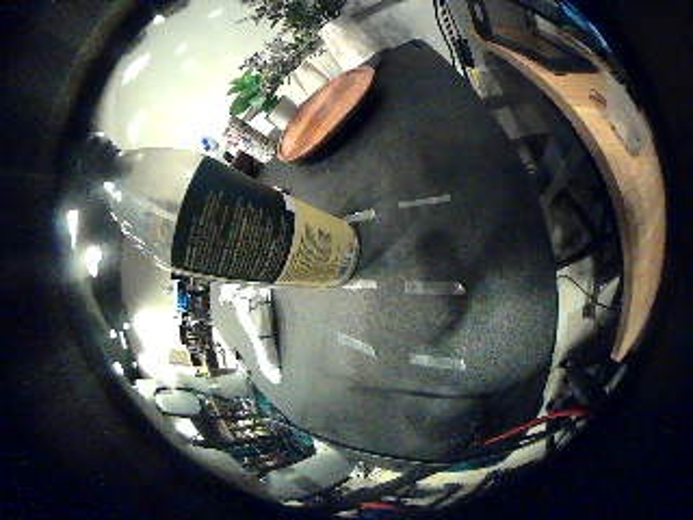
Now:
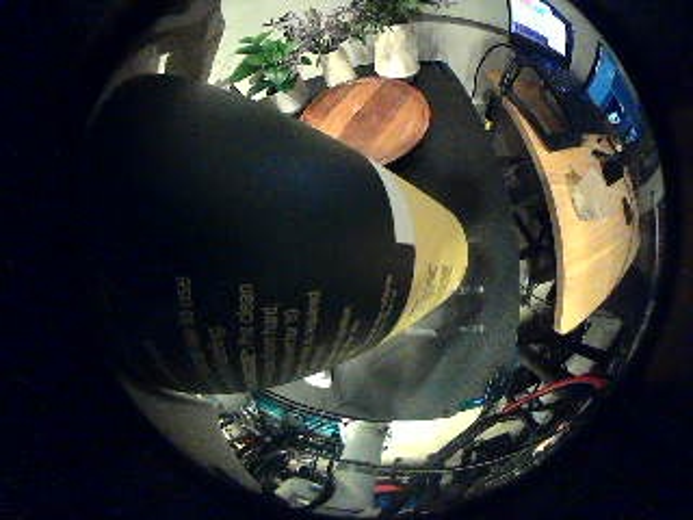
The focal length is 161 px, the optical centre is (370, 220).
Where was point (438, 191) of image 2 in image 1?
[388, 149]
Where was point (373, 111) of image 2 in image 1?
[331, 99]
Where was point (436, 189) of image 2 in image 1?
[386, 147]
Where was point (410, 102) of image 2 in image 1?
[362, 78]
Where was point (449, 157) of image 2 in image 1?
[406, 109]
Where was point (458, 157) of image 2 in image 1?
[417, 105]
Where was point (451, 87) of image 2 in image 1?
[420, 53]
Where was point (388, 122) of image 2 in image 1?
[338, 102]
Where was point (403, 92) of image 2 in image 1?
[359, 72]
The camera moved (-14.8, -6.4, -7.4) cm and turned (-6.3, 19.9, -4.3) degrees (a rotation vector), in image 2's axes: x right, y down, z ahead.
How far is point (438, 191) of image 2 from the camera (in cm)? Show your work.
Match in image 1: (388, 149)
Lens distortion: small
Without the rotation = (388, 149) rotated by (6.3, -19.9, 4.3) degrees = (337, 125)
Disparity in x = 337 - 438 = -101 px
Pixels from centre = 337 - 370 = -33 px
Depth = (focal length · move right - pixels from centre · move ahead) / disparity = (161 · (-14.8) - (-33) · (-7.4)) / (-101) = (-2382.8 - 244.2) / (-101) = -2627 / (-101) = 26.0 cm
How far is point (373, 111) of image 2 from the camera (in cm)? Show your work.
Match in image 1: (331, 99)
Lens distortion: too large to triangulate
Depth ≈ 27.6 cm
